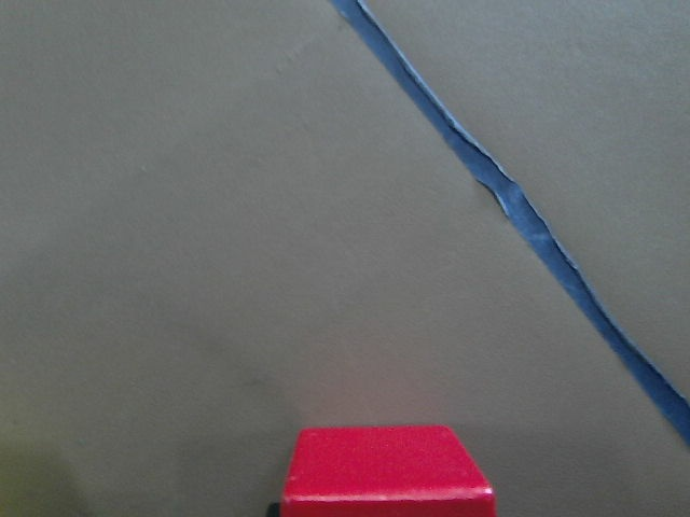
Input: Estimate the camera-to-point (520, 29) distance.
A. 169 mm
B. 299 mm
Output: A. 169 mm
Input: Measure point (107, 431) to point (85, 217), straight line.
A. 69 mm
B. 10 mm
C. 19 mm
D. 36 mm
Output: A. 69 mm
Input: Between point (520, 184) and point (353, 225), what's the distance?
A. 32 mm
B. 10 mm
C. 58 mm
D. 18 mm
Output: C. 58 mm
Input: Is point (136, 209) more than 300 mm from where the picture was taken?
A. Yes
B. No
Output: B. No
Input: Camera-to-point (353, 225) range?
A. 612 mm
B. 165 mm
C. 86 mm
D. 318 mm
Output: B. 165 mm
